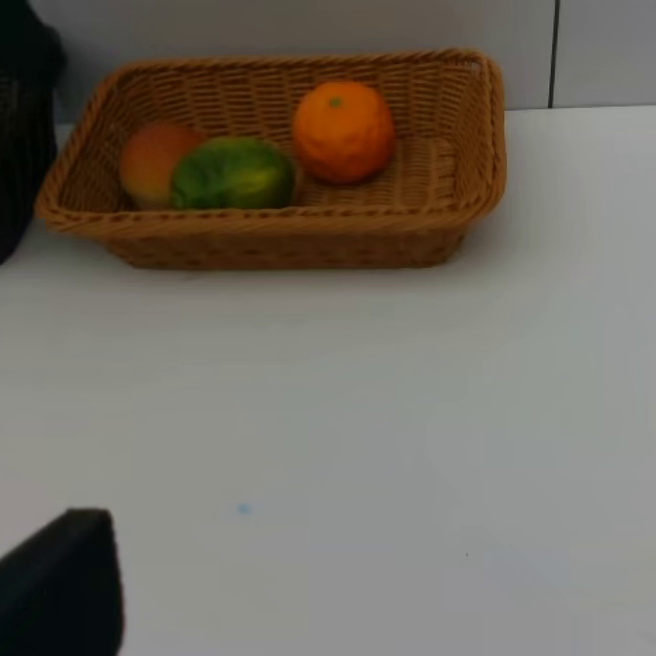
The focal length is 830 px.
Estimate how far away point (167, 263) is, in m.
0.551
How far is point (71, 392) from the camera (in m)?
0.499
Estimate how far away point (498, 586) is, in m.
0.400
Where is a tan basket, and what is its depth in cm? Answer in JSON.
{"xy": [274, 233], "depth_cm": 49.7}
